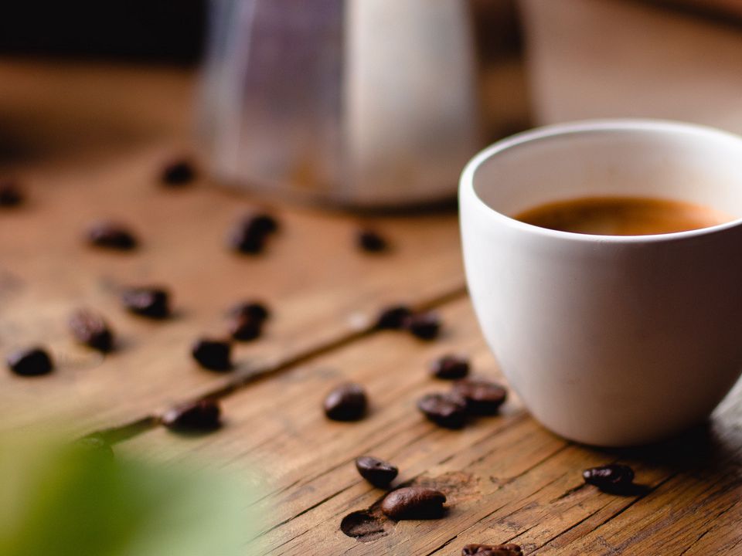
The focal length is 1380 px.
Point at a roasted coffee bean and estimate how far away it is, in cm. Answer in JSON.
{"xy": [413, 503], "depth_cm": 25.2}
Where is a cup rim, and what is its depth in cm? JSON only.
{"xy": [610, 127], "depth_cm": 28.5}
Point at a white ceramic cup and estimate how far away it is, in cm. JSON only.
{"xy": [638, 289], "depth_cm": 24.3}
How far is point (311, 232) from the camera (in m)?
0.376
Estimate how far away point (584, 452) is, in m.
0.271
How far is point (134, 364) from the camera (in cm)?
30.8
